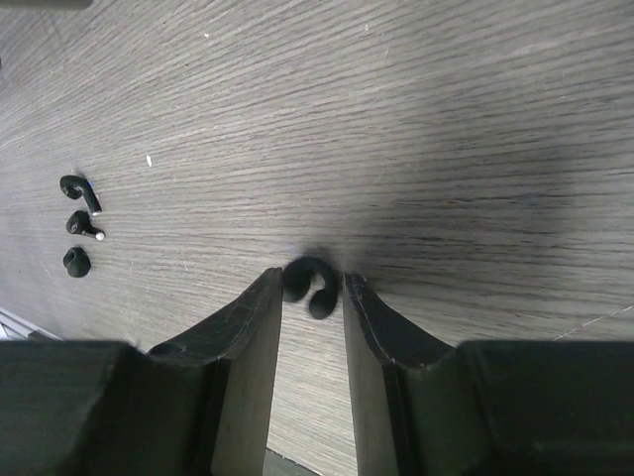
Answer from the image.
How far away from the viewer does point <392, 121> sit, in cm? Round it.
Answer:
I'd estimate 12 centimeters.
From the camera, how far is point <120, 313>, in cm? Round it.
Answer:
31 centimeters from the camera.
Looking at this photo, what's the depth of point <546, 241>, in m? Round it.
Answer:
It's roughly 0.10 meters from the lens.
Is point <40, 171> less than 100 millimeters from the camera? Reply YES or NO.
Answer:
NO
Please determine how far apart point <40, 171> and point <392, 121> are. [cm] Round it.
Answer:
It comes to 30 centimeters.
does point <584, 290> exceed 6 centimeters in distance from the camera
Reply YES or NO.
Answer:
YES
